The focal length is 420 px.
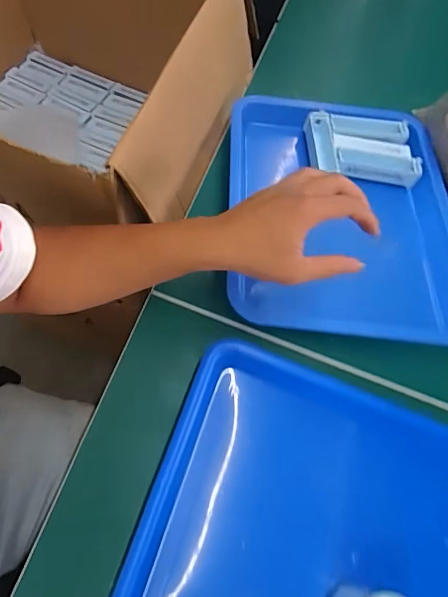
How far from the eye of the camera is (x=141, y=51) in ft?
2.75

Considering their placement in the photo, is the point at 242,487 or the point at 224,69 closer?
the point at 242,487

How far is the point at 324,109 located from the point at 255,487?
1.510 feet

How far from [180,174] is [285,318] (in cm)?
20.9

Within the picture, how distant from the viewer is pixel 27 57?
78.6 centimetres

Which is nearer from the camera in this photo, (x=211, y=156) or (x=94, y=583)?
(x=94, y=583)

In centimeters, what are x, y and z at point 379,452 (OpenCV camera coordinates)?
(13.4, 13.0, 42.8)

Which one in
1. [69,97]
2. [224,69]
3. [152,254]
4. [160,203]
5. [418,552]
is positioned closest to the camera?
[152,254]

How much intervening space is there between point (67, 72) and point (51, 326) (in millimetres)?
567

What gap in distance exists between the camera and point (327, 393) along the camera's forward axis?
0.43 m

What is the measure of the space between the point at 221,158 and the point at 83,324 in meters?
0.54

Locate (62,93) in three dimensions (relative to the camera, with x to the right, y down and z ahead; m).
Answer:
(-0.326, -0.419, 0.765)

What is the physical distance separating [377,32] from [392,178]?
527 millimetres

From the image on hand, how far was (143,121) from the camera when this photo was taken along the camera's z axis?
39.4 centimetres

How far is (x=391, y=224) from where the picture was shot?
54.2 cm

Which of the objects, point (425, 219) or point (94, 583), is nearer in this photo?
point (94, 583)

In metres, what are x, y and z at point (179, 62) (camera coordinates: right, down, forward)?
(-0.050, -0.261, 0.424)

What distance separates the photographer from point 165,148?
17.71 inches

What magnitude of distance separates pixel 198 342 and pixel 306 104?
35.2 centimetres

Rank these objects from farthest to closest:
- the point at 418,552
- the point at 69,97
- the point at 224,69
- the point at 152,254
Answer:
the point at 69,97 → the point at 224,69 → the point at 418,552 → the point at 152,254

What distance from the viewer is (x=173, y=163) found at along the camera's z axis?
47.3 centimetres

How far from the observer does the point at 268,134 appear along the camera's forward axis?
588mm

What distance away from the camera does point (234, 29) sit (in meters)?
0.53
